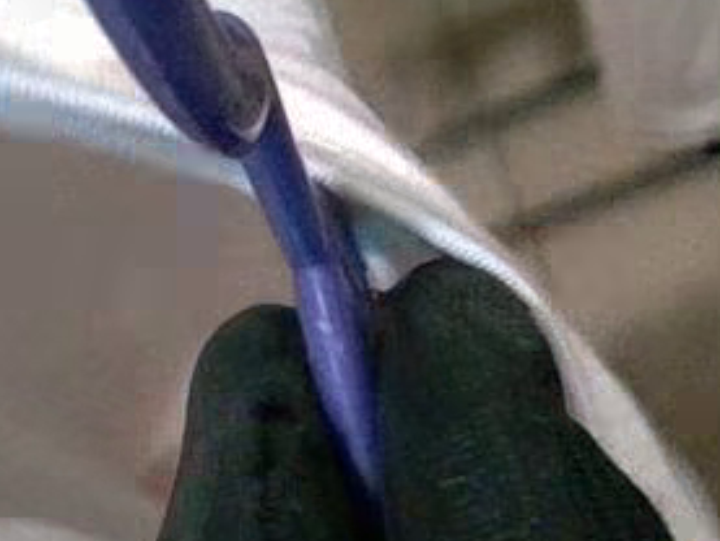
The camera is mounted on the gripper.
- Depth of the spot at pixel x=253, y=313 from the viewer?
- Roughly 3.2 in.
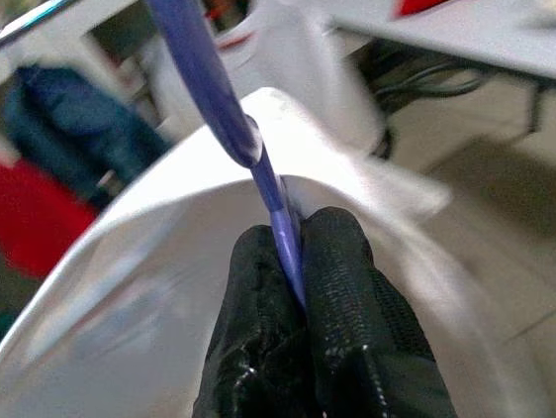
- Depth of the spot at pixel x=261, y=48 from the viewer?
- Roughly 24.2 in.
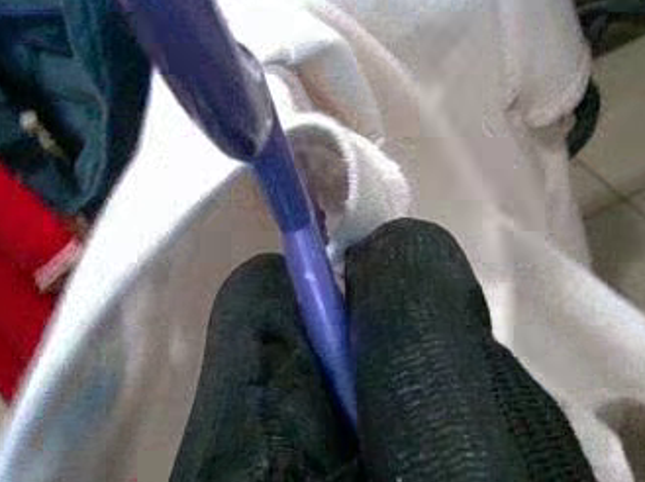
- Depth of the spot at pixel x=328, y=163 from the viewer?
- Roughly 3.5 in.
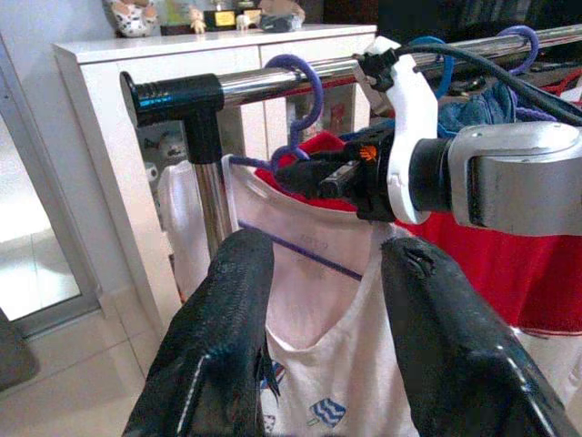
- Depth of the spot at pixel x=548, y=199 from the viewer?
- Roughly 7.1 in.
